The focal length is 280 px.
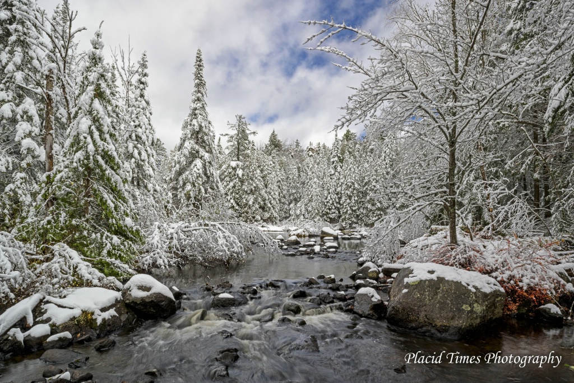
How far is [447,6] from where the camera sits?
22.0ft

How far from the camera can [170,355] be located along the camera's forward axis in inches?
228

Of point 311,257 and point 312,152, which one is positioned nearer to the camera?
point 311,257

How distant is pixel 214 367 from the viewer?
5234mm

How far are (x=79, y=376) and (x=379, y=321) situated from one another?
6.47m

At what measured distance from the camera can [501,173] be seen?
12102 millimetres

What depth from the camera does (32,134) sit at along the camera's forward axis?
11.1 metres

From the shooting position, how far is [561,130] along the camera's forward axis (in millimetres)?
10625

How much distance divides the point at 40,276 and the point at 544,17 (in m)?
10.6

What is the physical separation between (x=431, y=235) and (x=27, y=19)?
56.0ft

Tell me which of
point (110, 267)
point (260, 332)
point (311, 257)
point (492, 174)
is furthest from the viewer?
point (311, 257)

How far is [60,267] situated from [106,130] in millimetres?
3993

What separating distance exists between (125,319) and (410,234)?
28.8 feet

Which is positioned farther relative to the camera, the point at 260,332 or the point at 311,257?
the point at 311,257

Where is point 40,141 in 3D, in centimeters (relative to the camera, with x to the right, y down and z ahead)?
(-1045, -214, 1180)

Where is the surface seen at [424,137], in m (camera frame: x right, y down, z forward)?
(3.59, -1.40, 7.27)

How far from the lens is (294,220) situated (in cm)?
4416

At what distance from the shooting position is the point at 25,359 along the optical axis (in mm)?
5211

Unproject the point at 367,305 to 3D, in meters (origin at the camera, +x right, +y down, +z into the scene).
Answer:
(2.23, 3.16, 7.71)

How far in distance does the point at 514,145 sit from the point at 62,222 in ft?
58.4

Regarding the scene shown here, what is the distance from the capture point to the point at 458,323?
604cm

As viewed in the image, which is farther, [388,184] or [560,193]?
[560,193]

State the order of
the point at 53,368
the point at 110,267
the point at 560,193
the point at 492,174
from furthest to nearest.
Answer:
the point at 492,174
the point at 560,193
the point at 110,267
the point at 53,368
